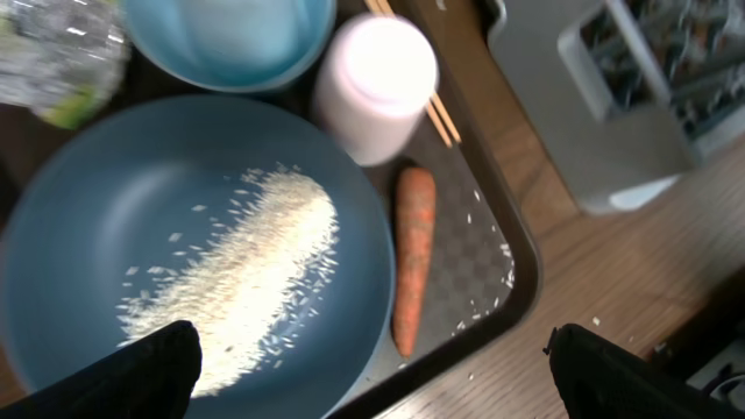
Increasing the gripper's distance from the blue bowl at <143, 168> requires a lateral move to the right.
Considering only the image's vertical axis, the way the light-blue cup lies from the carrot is up.
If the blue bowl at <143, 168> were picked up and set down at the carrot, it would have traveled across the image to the right.
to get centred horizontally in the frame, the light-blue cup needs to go right.
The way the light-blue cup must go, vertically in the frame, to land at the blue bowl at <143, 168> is down.
